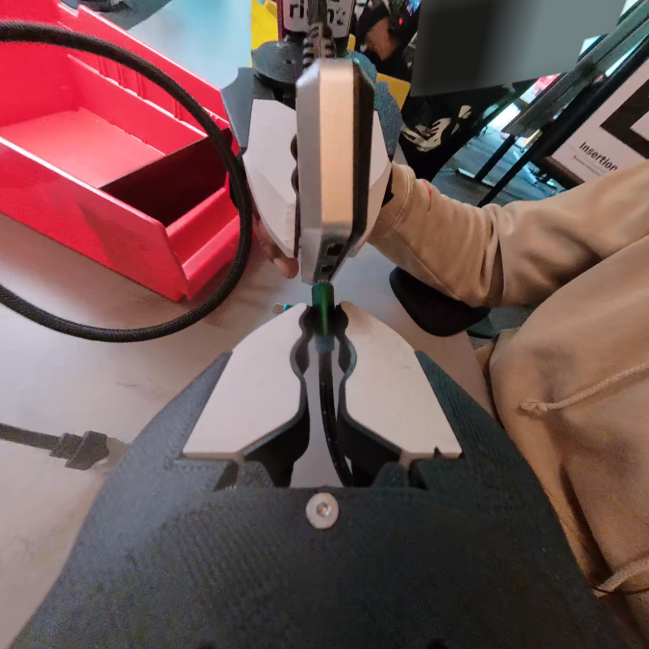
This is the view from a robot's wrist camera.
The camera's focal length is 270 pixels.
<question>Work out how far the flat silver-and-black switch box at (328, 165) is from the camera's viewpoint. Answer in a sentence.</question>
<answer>Looking through the camera, the flat silver-and-black switch box at (328, 165) is about 0.072 m away.</answer>
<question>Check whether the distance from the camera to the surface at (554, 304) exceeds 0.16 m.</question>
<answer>Yes.</answer>
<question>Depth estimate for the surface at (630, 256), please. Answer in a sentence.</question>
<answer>Along the camera's viewing axis, the surface at (630, 256) is 0.260 m out.</answer>
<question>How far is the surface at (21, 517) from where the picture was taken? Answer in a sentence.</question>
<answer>The depth at the surface at (21, 517) is 0.158 m.</answer>
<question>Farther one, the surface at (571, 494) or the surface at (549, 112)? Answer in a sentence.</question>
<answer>For the surface at (571, 494) versus the surface at (549, 112), the deeper object is the surface at (549, 112).</answer>
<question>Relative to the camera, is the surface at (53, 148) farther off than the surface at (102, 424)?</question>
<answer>Yes.</answer>
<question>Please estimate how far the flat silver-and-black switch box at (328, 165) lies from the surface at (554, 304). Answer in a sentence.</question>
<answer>As the crow flies, the flat silver-and-black switch box at (328, 165) to the surface at (554, 304) is 0.357 m.</answer>
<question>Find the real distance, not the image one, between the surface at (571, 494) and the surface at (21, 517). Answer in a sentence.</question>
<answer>The vector from the surface at (571, 494) to the surface at (21, 517) has a length of 0.450 m.</answer>
